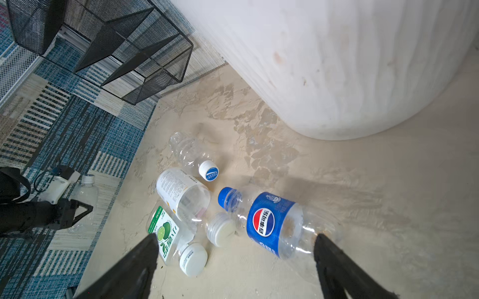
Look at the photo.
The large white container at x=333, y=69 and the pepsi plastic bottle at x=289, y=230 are 136 millimetres apart.
